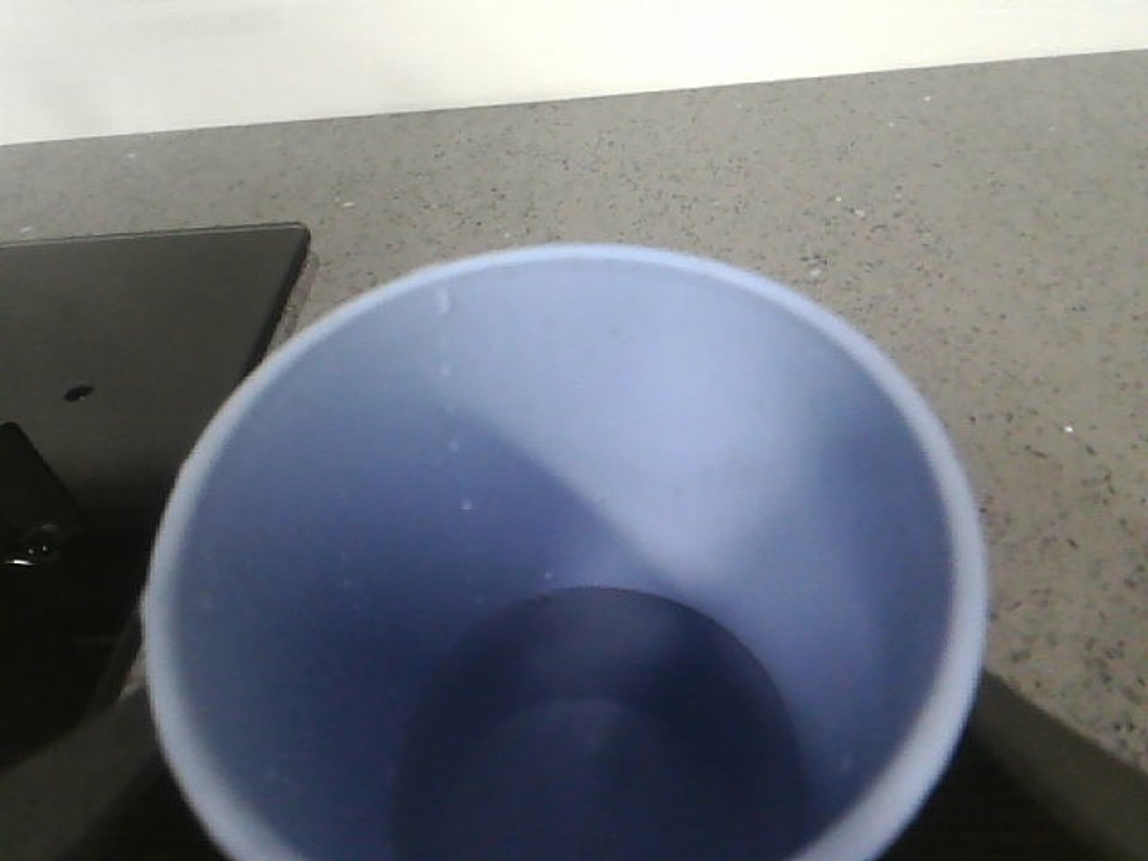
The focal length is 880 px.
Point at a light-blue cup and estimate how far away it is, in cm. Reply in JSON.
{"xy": [574, 501], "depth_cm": 11.8}
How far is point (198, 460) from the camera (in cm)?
7.9
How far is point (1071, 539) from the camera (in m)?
0.21
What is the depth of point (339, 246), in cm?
33.5
